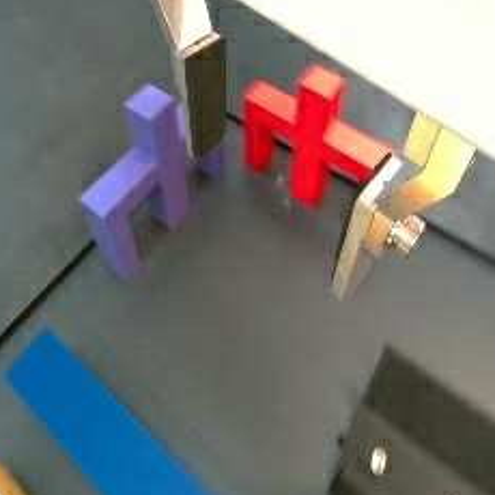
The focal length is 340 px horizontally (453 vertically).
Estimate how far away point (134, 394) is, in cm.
27.0
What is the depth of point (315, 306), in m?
0.307
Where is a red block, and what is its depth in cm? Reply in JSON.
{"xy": [304, 132], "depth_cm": 32.0}
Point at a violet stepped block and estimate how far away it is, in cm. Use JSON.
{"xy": [138, 186], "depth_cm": 29.0}
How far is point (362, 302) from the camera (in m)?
0.308
